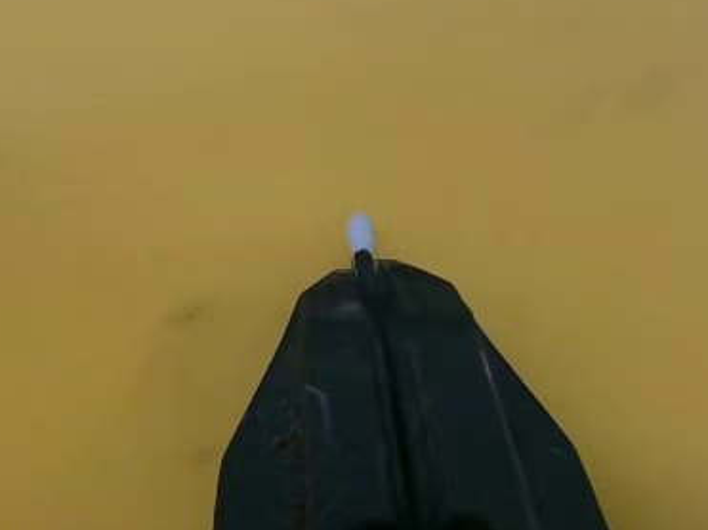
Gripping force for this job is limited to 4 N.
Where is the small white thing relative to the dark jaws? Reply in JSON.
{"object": "small white thing", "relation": "next to the tip of", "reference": "dark jaws"}

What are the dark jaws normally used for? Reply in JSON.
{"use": "gripping and holding objects"}

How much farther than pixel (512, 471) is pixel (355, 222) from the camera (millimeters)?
around 45 mm

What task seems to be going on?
Holding a small item over a yellow surface

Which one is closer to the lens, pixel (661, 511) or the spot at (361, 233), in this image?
pixel (661, 511)

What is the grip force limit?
4 N

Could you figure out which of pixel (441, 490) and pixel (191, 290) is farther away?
pixel (191, 290)

